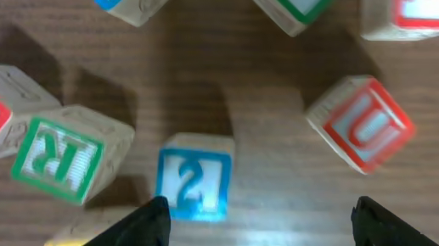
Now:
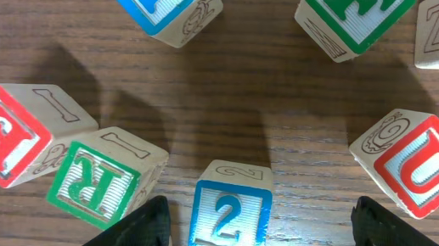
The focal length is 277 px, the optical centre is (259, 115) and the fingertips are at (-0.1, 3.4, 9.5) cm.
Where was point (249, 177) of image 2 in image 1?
[210, 143]
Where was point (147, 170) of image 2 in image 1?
[112, 143]
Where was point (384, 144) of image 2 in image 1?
[332, 107]
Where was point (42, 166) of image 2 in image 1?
[4, 146]
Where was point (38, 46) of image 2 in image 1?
out of view
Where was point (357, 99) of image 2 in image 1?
[309, 70]
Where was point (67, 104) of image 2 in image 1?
[26, 84]
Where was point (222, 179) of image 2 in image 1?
[184, 146]
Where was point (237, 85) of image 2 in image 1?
[196, 60]
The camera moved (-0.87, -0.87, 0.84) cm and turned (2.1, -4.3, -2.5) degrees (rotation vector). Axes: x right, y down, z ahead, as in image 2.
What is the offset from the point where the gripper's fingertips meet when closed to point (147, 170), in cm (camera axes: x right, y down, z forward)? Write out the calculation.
In image 1: (112, 143)
Lens distortion: small
With the camera's turn undone = (112, 143) rotated by (-2.1, 4.3, 2.5) degrees = (136, 146)
Disparity in y = 146 - 170 = -24 px
Pixels from centre = 146 - 115 = 31 px
Depth = (focal length · move down - pixels from centre · move ahead) / disparity = (277 · (-0.87) - 31 · 0.84) / (-24) = (-240.99 - 26.04) / (-24) = -267.03 / (-24) = 11.1 cm
Right of the camera = (x - centre x) · depth / focal length = (147 - 259) · 11.1 / 277 = -4.5 cm
Down from the camera = (y - centre y) · depth / focal length = (170 - 115) · 11.1 / 277 = 2.2 cm
From the fingertips = (right, down, depth) - fingertips = (-4.5, 2.2, 11.1) - (-0.1, 3.4, 9.5) = (-4.4, -1.2, 1.6) cm
Would closing now pinch that exact spot? no
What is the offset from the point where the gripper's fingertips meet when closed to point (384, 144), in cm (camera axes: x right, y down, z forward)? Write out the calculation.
In image 1: (332, 107)
Lens distortion: small
With the camera's turn undone = (332, 107) rotated by (-2.1, 4.3, 2.5) degrees = (355, 121)
Disparity in x = 355 - 384 = -29 px
Pixels from centre = 355 - 259 = 96 px
Depth = (focal length · move right - pixels from centre · move ahead) / disparity = (277 · (-0.87) - 96 · 0.84) / (-29) = (-240.99 - 80.64) / (-29) = -321.63 / (-29) = 11.1 cm
Right of the camera = (x - centre x) · depth / focal length = (384 - 259) · 11.1 / 277 = 5.0 cm
Down from the camera = (y - centre y) · depth / focal length = (144 - 115) · 11.1 / 277 = 1.2 cm
From the fingertips = (right, down, depth) - fingertips = (5.0, 1.2, 11.1) - (-0.1, 3.4, 9.5) = (5.1, -2.2, 1.6) cm
Would closing now pinch that exact spot? no
